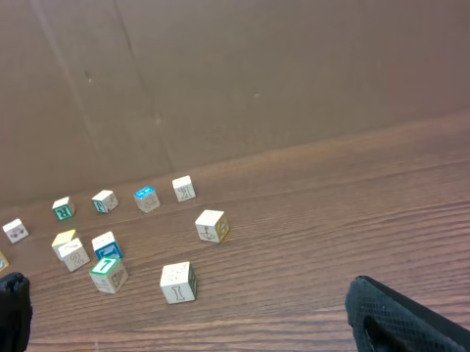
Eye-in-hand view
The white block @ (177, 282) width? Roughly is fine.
39 mm.
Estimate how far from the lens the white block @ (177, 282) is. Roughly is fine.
326 mm.
